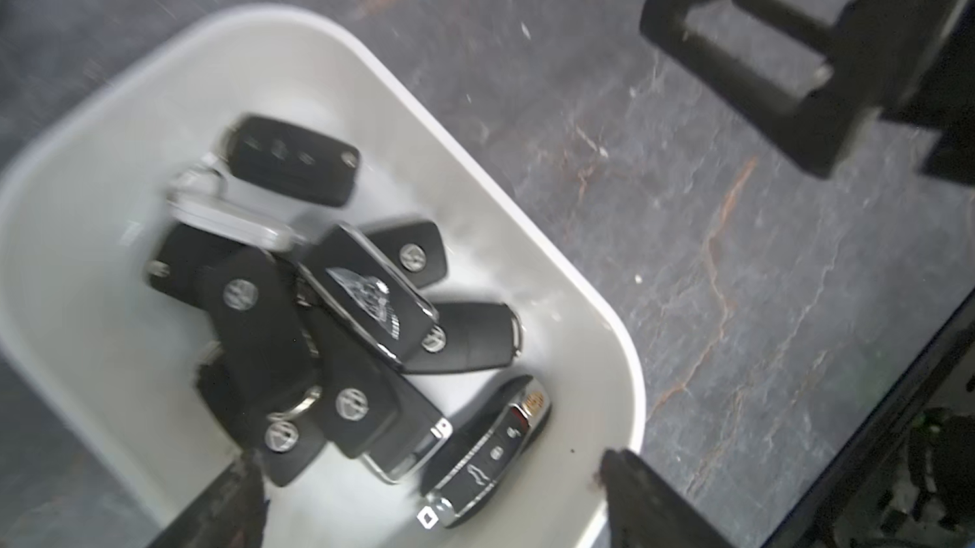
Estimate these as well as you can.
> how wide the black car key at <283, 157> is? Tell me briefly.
Best guess: 3.4 centimeters.
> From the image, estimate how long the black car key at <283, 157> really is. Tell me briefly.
Looks like 6.7 centimeters.
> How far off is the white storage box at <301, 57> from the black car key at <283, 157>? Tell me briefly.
Roughly 4.7 centimeters.
